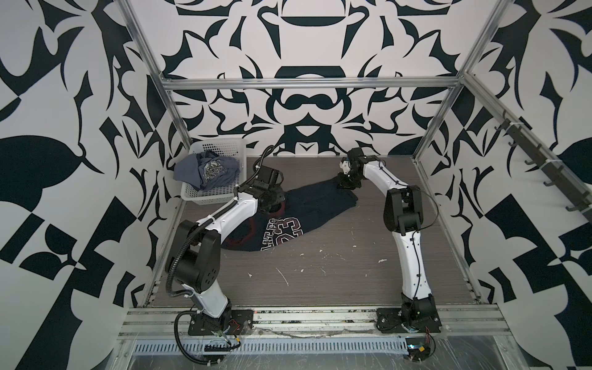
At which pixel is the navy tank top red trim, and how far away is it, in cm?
(274, 225), 92.2 cm
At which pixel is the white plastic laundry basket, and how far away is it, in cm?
(236, 149), 120.2 cm
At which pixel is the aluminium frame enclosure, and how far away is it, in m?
(169, 83), 0.941 m
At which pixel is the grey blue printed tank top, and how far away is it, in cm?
(208, 170), 107.1 cm
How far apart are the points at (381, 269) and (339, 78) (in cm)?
77.1
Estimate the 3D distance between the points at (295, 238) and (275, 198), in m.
0.211
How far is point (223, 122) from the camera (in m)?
1.125
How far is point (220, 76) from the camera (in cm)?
95.2
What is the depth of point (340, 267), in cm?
88.0
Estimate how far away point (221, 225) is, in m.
0.511
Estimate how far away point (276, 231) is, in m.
0.951
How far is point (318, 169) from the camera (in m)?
1.276
